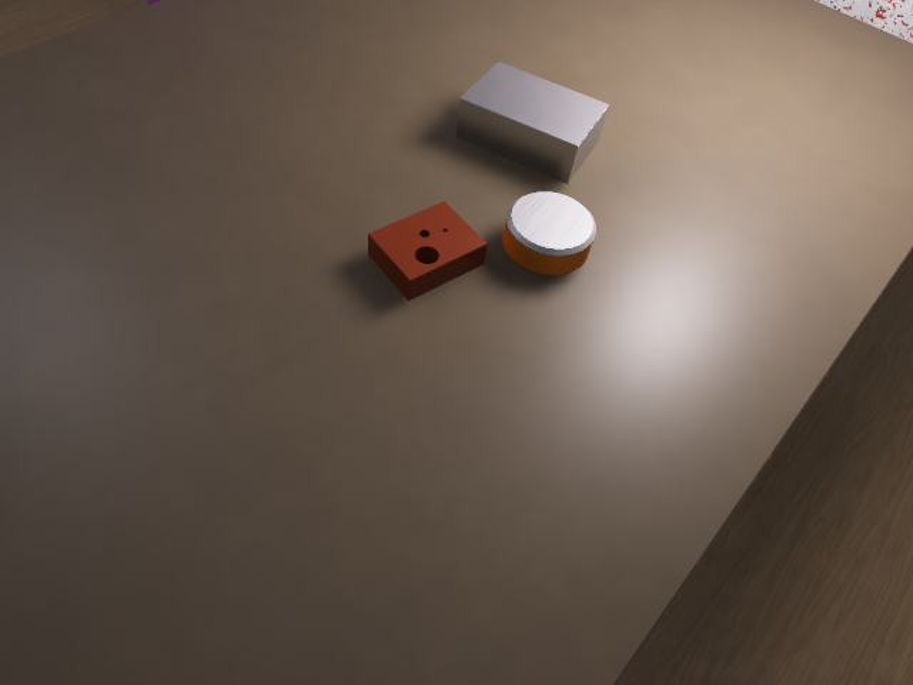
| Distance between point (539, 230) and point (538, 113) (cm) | 16.1 cm |
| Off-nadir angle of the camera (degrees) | 37 deg |
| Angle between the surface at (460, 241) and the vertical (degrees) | 90 deg |
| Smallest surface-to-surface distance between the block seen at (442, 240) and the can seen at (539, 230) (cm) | 2.5 cm |
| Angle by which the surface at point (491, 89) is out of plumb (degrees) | 90 deg |
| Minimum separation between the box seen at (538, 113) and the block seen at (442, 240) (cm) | 12.6 cm |
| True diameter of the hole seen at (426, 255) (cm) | 2.2 cm |
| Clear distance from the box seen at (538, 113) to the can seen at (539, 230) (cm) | 5.7 cm |
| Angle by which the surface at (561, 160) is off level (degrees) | 90 deg |
